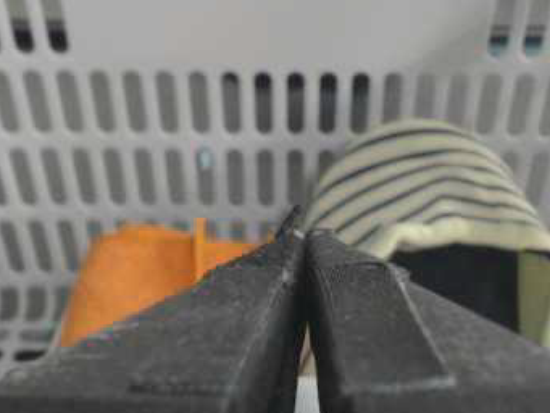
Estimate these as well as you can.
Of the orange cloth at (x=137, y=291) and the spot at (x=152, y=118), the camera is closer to the orange cloth at (x=137, y=291).
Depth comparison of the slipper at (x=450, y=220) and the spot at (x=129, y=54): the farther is the spot at (x=129, y=54).
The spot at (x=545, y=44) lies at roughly 19 inches from the camera.
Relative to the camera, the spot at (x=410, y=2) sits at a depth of 18 inches.
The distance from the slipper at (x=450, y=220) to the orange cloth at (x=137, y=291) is 5 inches.
